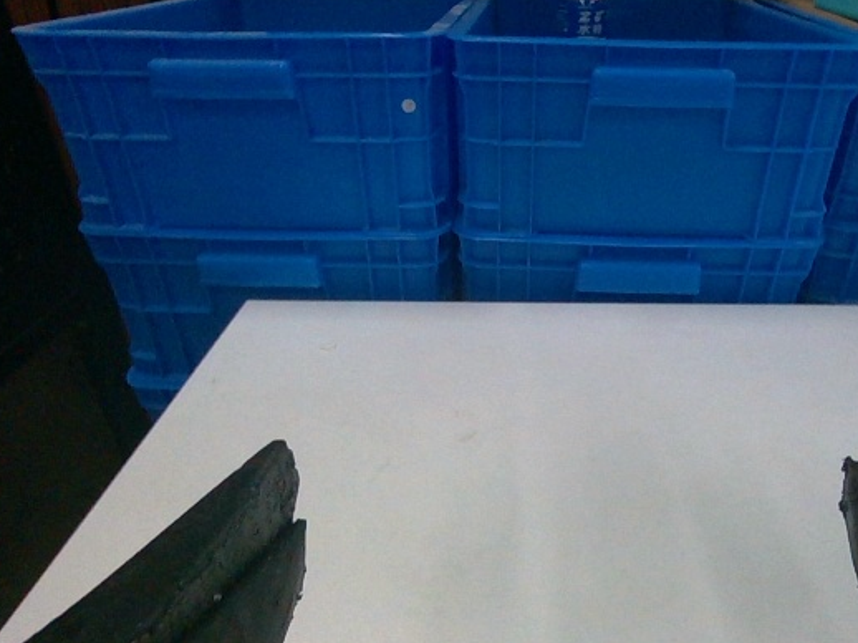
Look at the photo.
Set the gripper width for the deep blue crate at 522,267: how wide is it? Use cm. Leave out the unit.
5.5
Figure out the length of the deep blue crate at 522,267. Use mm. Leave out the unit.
299
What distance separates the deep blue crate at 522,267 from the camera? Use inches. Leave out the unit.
22.8
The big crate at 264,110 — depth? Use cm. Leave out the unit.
50.0
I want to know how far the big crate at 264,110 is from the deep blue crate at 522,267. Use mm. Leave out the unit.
237
